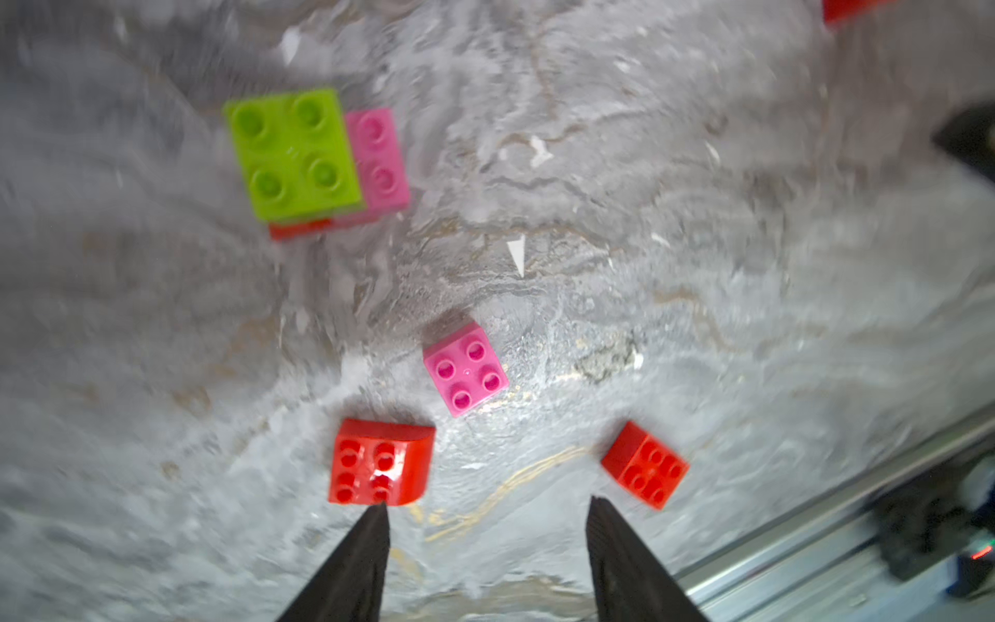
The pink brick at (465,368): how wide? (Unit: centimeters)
3 cm
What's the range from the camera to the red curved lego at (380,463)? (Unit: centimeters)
16 cm
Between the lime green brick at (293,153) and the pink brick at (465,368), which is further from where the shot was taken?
The pink brick
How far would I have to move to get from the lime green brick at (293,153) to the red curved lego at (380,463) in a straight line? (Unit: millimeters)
122 mm
